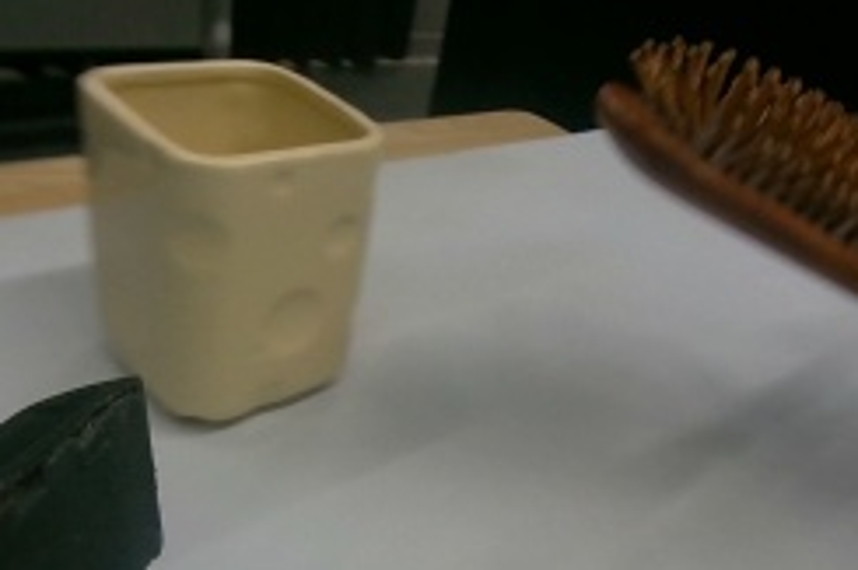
**Is the cream square cup's width under 7 in? Write 1 for yes and 0 for no.**
1

